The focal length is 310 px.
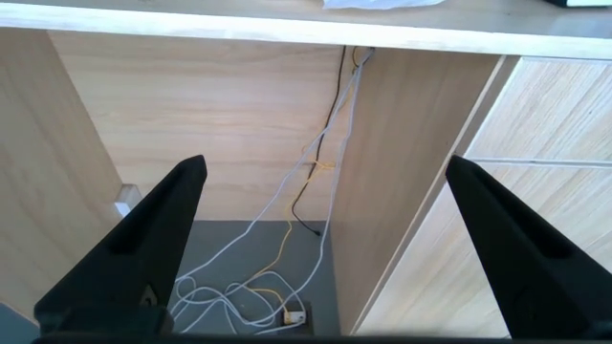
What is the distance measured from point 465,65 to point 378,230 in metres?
0.38

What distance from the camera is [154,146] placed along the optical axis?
94.9 cm

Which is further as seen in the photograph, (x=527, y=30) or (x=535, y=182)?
(x=535, y=182)

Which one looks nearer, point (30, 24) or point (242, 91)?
point (30, 24)

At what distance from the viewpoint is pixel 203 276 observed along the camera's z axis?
1.07 meters

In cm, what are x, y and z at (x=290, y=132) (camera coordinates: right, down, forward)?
(-4.1, -13.9, 92.5)

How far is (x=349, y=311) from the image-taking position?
0.89 metres

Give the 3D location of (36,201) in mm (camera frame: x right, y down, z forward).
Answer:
(-586, 45, 691)

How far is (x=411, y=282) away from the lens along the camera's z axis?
23.86 inches

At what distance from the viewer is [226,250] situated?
3.702ft

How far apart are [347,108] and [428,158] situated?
436mm

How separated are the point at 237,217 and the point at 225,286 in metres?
0.26

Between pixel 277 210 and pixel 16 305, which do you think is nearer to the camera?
pixel 16 305

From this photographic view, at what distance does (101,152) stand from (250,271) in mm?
593

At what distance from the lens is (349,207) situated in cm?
90.1

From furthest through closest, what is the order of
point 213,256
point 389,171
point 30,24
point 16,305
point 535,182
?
point 213,256
point 16,305
point 389,171
point 535,182
point 30,24

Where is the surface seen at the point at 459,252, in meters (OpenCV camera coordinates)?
(0.263, 0.123, 0.533)

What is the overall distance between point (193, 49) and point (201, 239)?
670 millimetres

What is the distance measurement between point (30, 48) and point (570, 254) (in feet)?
3.00

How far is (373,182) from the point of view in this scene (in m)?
0.69

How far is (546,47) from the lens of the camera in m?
0.29

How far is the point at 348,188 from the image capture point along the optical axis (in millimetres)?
916

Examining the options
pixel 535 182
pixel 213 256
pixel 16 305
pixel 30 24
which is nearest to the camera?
pixel 30 24
